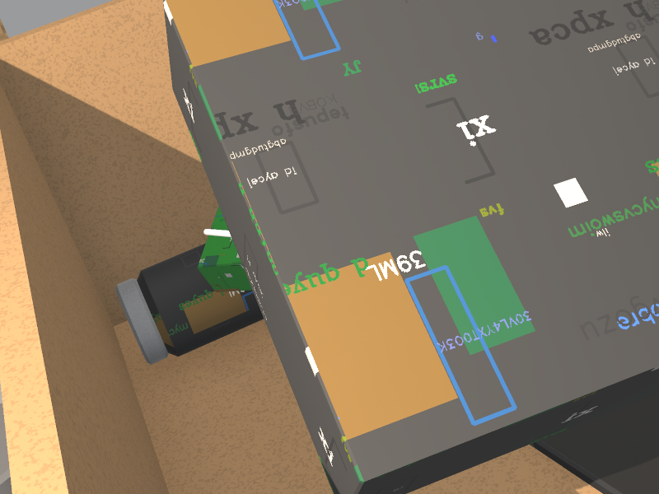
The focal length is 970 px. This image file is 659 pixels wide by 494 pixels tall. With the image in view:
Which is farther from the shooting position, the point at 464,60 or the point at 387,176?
the point at 464,60

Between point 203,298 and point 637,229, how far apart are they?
0.36 meters

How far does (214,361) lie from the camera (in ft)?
2.10

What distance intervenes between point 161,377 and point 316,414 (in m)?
0.36

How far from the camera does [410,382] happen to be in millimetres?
279

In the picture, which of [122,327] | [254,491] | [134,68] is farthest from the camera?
[122,327]

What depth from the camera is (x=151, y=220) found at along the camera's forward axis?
0.69m

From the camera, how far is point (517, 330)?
0.949 ft

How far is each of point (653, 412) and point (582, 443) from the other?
0.129ft

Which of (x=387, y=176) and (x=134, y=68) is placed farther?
(x=134, y=68)

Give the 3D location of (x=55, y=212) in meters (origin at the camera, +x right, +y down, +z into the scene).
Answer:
(-0.172, -0.021, 0.612)

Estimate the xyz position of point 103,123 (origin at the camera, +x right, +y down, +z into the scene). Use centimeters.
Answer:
(-15.2, -8.3, 65.3)

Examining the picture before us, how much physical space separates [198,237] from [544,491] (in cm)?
33.6

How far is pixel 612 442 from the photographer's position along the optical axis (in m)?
0.47

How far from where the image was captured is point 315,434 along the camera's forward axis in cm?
31.4

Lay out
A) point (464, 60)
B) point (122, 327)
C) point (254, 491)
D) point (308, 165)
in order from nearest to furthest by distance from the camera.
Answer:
point (308, 165) < point (464, 60) < point (254, 491) < point (122, 327)

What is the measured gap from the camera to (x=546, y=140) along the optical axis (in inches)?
12.59

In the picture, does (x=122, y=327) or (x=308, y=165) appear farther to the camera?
(x=122, y=327)

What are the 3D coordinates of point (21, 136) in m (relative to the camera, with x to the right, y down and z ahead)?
(-0.191, -0.069, 0.605)

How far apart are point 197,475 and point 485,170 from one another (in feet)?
1.01

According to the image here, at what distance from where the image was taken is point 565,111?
325 mm

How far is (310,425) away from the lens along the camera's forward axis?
0.32 m

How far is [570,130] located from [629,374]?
0.277 ft
